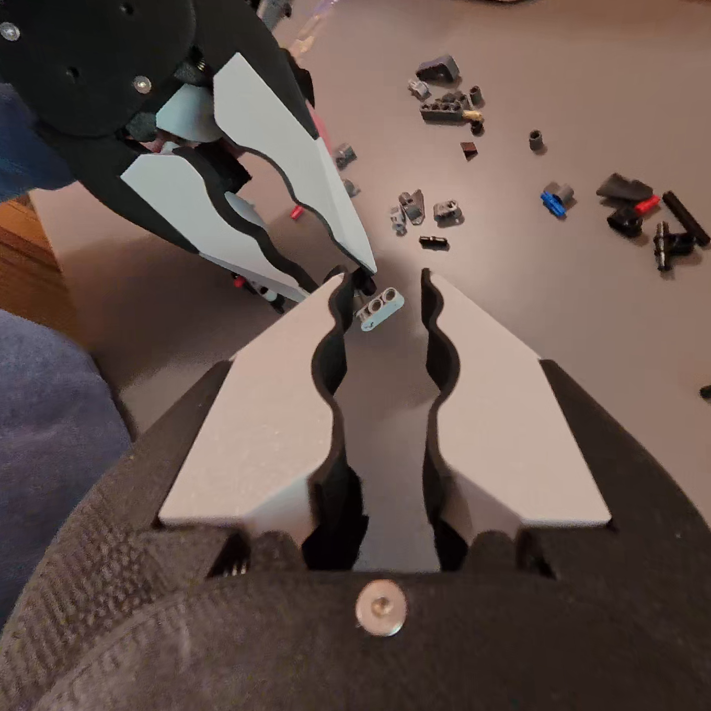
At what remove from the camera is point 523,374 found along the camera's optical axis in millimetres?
88

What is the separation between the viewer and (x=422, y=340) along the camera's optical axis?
21.9 centimetres

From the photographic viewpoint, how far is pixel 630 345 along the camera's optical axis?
17.4cm

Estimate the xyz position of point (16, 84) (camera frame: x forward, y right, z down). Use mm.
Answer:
(151, -119, -97)

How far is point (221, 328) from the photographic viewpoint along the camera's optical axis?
0.944 ft

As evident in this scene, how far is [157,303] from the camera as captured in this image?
32.7cm

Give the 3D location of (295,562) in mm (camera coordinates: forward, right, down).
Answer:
(61, -8, 27)

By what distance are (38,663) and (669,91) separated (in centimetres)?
30.3

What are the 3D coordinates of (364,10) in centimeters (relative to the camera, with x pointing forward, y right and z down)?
(33.9, 0.9, -30.2)

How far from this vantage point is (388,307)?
0.621 feet

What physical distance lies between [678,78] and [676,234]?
0.337ft

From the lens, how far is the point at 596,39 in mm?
227

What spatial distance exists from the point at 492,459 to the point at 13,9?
8.04 inches

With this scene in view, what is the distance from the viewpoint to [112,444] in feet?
0.890

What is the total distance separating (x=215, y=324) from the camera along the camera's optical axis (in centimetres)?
29.2

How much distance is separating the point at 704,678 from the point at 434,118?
29.0 cm
